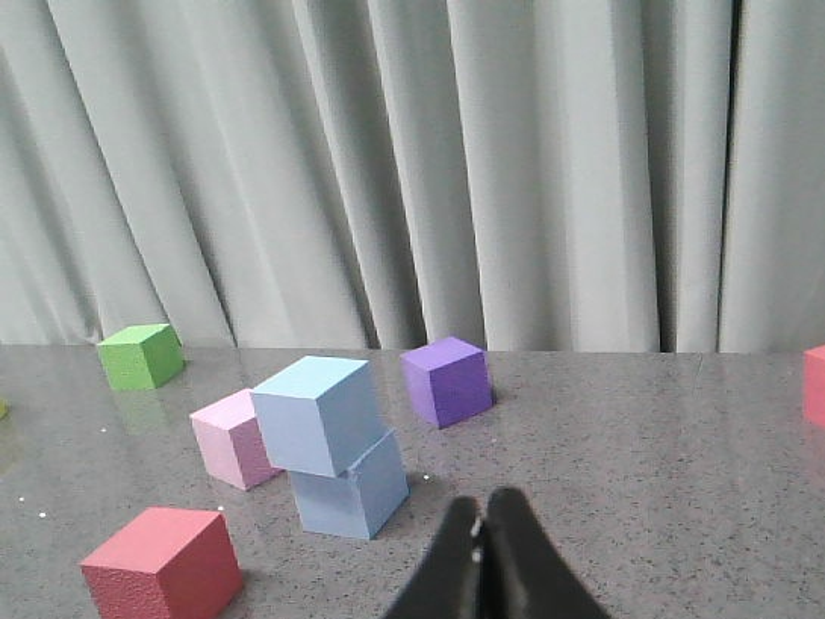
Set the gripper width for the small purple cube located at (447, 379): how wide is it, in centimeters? 7.8 centimeters or so.
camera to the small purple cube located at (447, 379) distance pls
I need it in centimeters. The small purple cube located at (447, 379) sits about 67.6 centimeters away.
